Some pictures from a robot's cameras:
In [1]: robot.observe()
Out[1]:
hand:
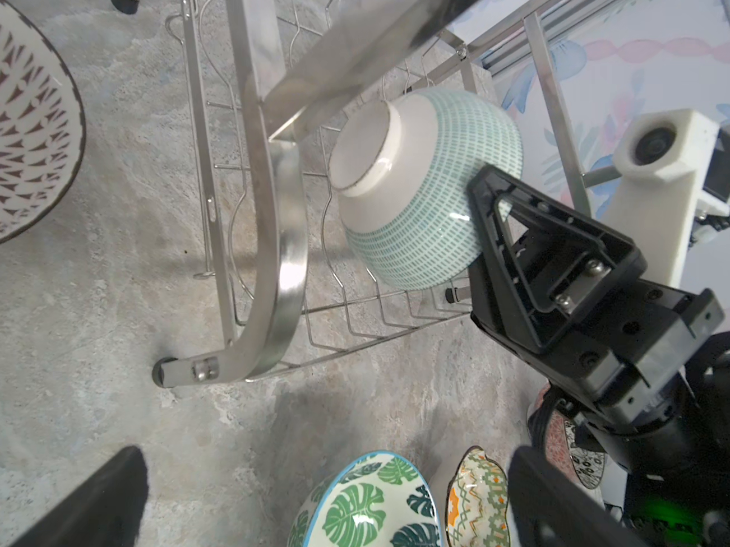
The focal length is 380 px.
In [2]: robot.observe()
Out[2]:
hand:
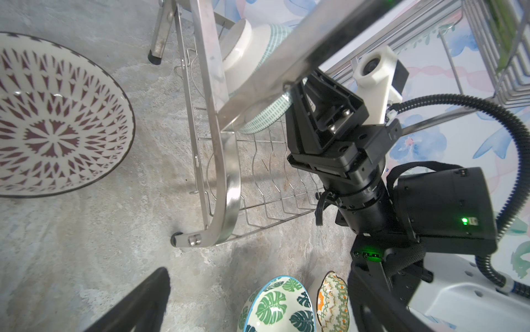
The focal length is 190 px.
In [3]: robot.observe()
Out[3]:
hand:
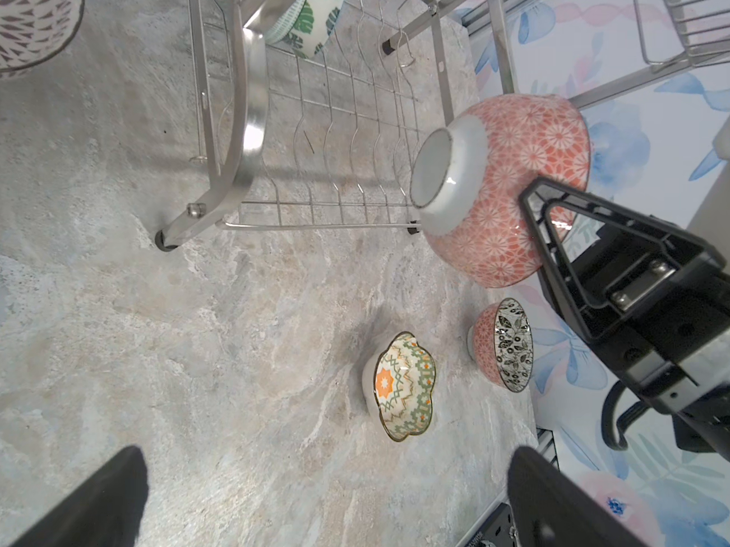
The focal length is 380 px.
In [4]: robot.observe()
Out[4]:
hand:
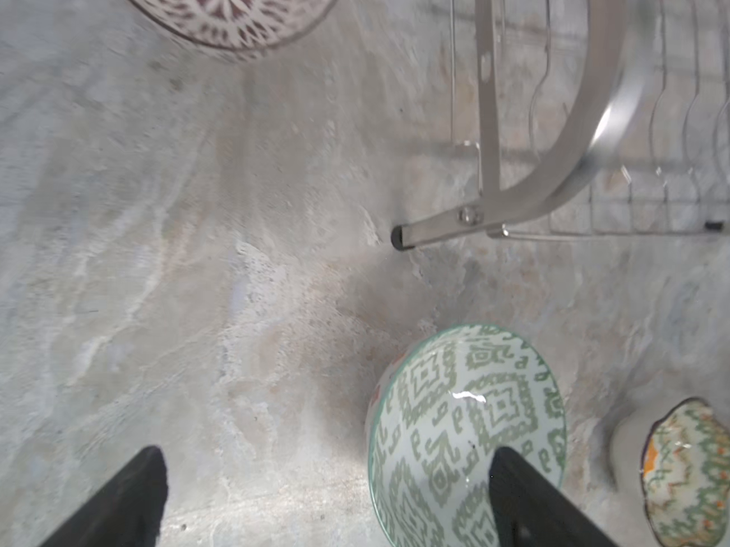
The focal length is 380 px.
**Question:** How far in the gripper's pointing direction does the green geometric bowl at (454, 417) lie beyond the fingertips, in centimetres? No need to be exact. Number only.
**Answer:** 11

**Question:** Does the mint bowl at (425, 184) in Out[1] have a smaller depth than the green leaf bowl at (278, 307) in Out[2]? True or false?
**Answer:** true

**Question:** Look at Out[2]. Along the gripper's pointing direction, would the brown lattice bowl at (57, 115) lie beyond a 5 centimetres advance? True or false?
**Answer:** true

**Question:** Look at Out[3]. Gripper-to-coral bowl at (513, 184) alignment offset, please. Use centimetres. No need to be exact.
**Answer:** 10 to the right, 3 up

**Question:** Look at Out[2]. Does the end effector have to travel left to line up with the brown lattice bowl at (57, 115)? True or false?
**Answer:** true

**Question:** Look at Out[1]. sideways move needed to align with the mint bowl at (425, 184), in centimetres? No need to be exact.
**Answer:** 5 to the right

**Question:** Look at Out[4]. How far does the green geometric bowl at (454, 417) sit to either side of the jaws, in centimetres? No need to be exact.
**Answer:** 8 to the right

